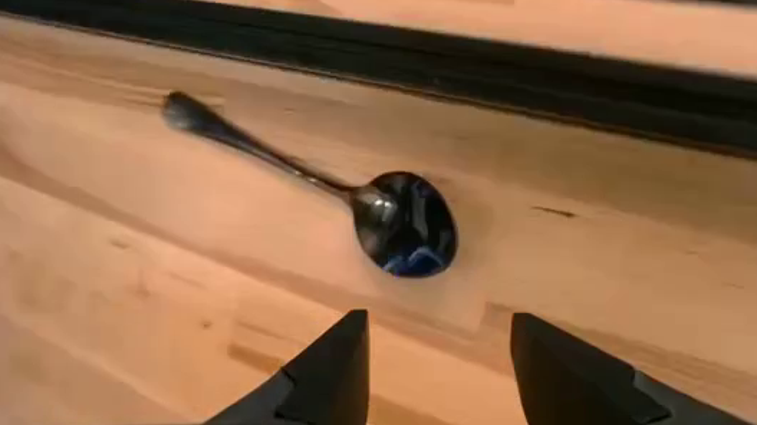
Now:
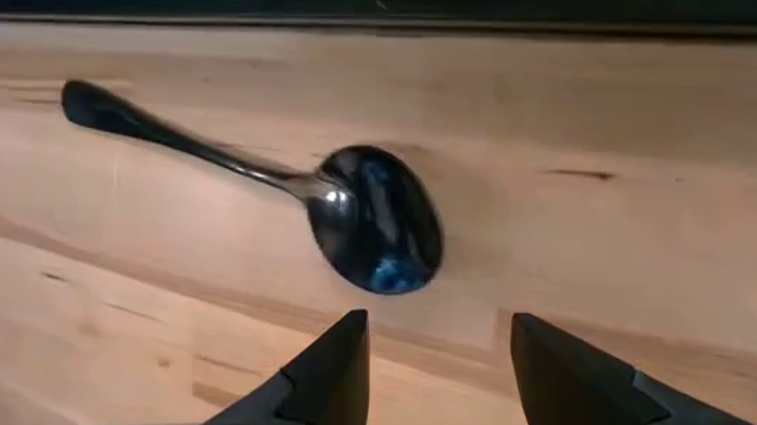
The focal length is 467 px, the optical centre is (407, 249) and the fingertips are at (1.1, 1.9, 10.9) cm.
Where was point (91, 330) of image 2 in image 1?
[141, 292]
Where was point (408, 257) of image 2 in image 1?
[433, 254]
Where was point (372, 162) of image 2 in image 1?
[418, 183]
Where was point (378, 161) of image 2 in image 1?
[418, 184]
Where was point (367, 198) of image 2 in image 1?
[409, 208]
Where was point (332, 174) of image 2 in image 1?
[382, 188]
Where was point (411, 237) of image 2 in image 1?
[443, 237]
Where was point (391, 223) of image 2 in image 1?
[425, 227]
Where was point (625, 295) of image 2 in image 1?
[577, 298]
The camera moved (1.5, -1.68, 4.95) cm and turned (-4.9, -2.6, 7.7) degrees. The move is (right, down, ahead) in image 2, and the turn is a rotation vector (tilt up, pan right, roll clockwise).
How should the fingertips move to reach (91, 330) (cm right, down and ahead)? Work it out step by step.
In image 1: (141, 292)
Lens distortion: small
Without the rotation = (141, 292) rotated by (4.9, 2.6, -7.7) degrees = (175, 284)
Parallax in x = 175 − 91 = 84 px
Pixels from centre = 175 − 407 = -232 px
Depth = (focal length × move right − pixels from centre × move ahead) ÷ parallax = (467 × 1.5 − (-232) × 4.95) ÷ 84 = (700.5 − (-1148.4)) ÷ 84 = 1848.9 ÷ 84 = 22.0 cm
Right of the camera ≈ -15.1 cm
Down from the camera ≈ 3.9 cm
From the fingertips = (right, down, depth) − fingertips = (-15.1, 3.9, 22.0) − (1.1, 1.9, 10.9) = (-16.2, 2.0, 11.1) cm
Between the fingers? no
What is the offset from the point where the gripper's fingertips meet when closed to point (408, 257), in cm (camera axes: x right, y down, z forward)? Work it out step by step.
In image 1: (433, 254)
Lens distortion: small
Without the rotation = (433, 254) rotated by (4.9, 2.6, -7.7) degrees = (452, 209)
Parallax in y = 209 − 257 = -48 px
Pixels from centre = 209 − 249 = -40 px
Depth = (focal length × move down − pixels from centre × move ahead) ÷ parallax = (467 × (-1.68) − (-40) × 4.95) ÷ (-48) = (-784.56 − (-198)) ÷ (-48) = -586.56 ÷ (-48) = 12.2 cm
Right of the camera = (x − centre x) × depth ÷ focal length = (408 − 407) × 12.2 ÷ 467 = 0.0 cm
Down from the camera = (y − centre y) × depth ÷ focal length = (257 − 249) × 12.2 ÷ 467 = 0.2 cm
From the fingertips = (right, down, depth) − fingertips = (0.0, 0.2, 12.2) − (1.1, 1.9, 10.9) = (-1.1, -1.7, 1.3) cm
Between the fingers? no
